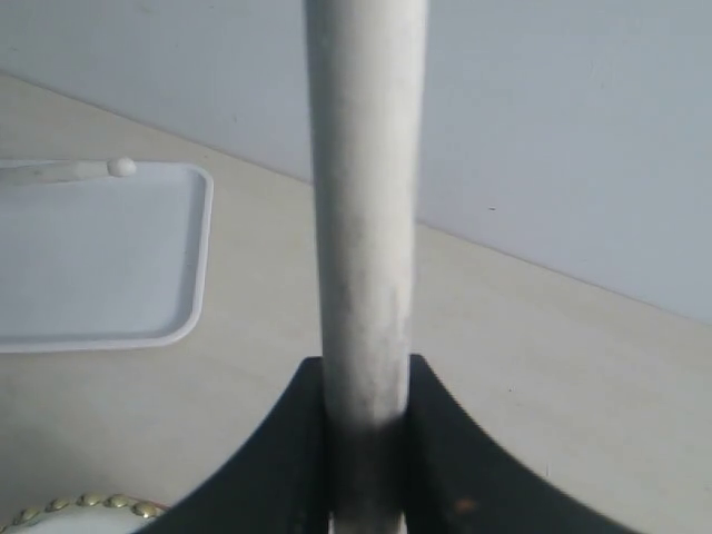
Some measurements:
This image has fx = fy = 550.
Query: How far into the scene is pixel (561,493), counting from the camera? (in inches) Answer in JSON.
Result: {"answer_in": 2.7}
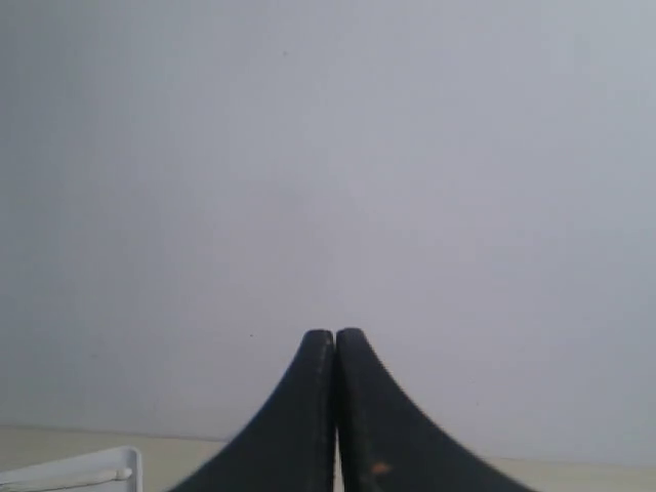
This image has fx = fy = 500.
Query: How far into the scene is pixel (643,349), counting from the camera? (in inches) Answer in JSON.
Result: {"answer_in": 23.6}
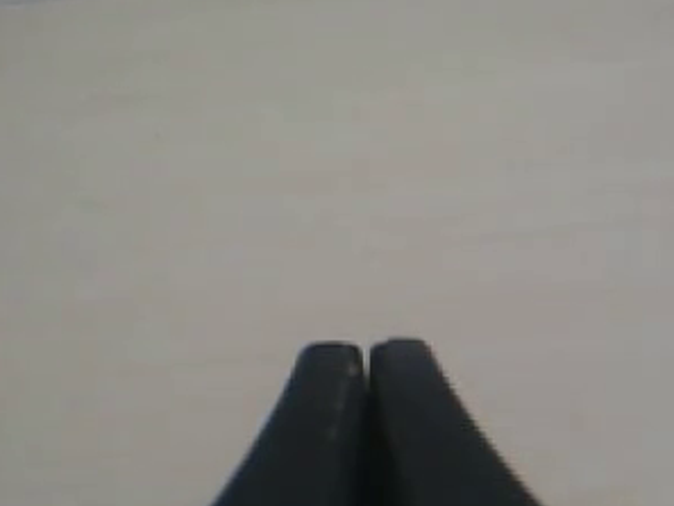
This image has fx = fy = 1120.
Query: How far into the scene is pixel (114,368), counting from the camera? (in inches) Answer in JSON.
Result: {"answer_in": 16.1}
